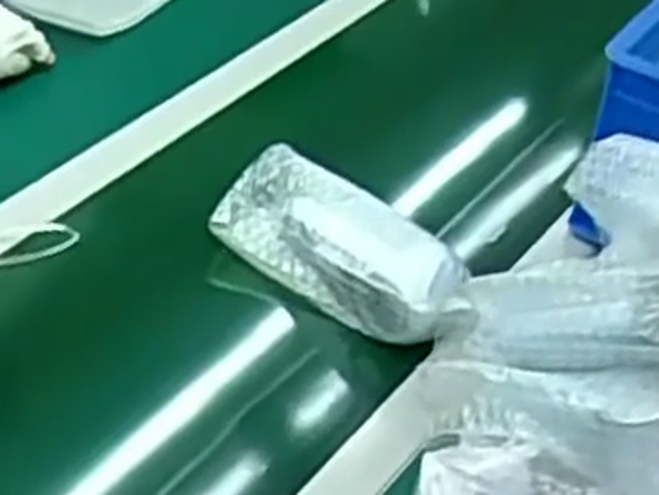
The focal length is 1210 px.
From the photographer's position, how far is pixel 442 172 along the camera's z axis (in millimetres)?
1587

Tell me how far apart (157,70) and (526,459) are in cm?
59.6

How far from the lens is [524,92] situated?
161.4cm

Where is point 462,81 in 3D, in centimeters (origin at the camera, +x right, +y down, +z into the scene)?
(15.9, -19.8, 145.4)

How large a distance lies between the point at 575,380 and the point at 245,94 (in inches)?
19.51

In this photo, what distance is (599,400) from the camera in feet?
2.239

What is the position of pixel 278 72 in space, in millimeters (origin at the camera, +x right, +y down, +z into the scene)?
(-48, -161, 1118)

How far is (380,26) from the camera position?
3.983 ft

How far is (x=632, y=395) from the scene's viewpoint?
67.9cm

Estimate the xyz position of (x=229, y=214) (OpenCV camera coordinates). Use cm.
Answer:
(-7.5, -2.4, 89.7)

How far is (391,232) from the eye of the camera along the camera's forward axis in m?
0.857

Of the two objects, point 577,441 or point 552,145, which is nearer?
point 577,441

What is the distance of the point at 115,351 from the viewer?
1020 millimetres

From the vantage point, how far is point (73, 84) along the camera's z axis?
43.14 inches

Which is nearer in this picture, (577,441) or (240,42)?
(577,441)

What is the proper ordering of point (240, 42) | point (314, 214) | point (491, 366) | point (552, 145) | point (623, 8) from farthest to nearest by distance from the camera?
1. point (552, 145)
2. point (623, 8)
3. point (240, 42)
4. point (314, 214)
5. point (491, 366)

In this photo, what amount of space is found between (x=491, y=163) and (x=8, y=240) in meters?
0.921

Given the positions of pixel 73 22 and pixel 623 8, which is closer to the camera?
pixel 73 22

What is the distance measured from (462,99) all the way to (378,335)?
69.8cm

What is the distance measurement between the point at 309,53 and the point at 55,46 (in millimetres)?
234

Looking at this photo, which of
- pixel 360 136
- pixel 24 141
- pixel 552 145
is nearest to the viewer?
pixel 24 141

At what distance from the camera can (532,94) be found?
5.355ft

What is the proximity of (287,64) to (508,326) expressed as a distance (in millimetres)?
456
